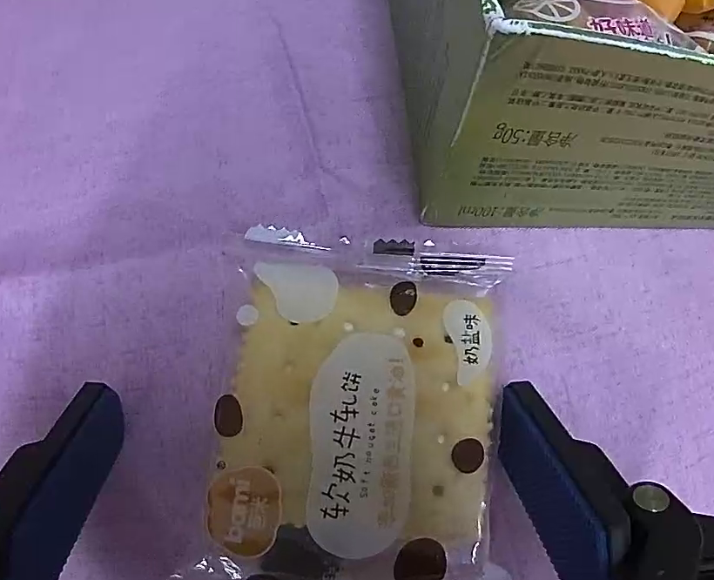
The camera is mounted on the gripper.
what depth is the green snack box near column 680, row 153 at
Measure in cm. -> About 10.8 cm from the camera.
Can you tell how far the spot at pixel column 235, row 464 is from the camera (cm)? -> 10.1 cm from the camera.
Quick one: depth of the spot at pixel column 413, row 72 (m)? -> It's 0.142 m away.
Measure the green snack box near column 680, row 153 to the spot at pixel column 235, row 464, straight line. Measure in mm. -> I get 121 mm.
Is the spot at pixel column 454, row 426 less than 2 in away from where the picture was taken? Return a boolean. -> false
